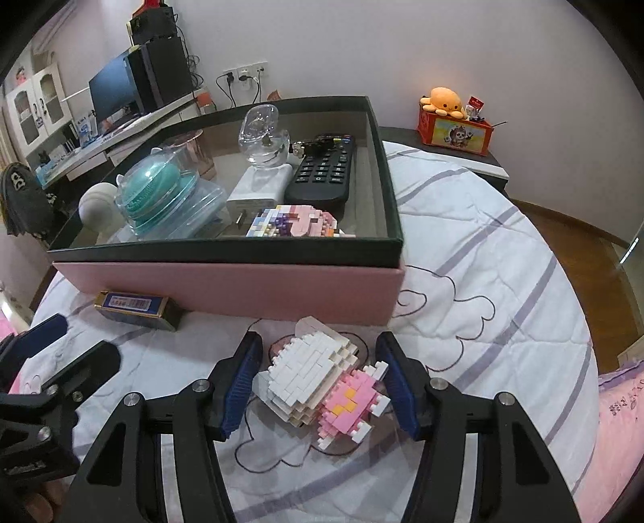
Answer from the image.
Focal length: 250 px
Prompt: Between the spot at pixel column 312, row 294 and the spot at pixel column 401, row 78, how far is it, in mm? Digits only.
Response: 1263

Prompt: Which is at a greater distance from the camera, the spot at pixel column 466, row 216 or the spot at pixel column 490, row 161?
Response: spot at pixel column 490, row 161

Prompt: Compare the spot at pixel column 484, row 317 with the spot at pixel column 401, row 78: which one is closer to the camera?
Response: spot at pixel column 484, row 317

